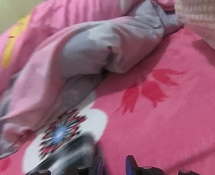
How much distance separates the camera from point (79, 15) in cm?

40.1cm

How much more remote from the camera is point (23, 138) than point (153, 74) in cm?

10.6cm

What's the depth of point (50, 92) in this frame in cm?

36.0cm

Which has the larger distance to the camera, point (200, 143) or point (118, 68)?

point (118, 68)

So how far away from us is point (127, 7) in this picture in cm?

41.2cm

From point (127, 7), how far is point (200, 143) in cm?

36.6cm

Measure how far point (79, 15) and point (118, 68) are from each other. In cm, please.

17.0cm

